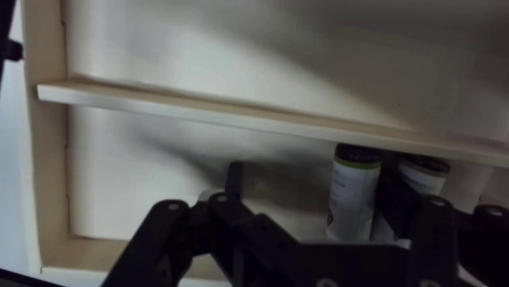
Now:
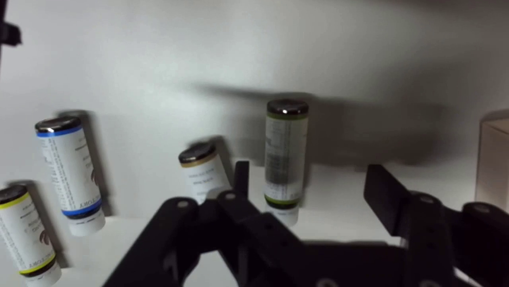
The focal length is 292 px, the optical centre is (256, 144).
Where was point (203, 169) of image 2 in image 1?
out of view
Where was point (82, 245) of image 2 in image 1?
out of view
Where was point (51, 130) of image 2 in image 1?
out of view
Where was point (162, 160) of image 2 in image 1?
out of view
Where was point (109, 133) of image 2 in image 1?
out of view
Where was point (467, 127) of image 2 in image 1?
out of view
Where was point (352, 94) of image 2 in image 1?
out of view
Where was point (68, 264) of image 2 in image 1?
out of view
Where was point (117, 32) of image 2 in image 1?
out of view
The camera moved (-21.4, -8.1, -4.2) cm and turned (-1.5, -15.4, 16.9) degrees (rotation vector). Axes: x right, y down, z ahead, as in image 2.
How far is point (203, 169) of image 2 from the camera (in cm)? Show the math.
In image 1: out of view, so can't triangulate
Depth by eye ≈ 18.0 cm
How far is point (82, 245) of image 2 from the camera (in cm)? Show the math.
In image 1: out of view, so can't triangulate
Depth by eye ≈ 22.7 cm
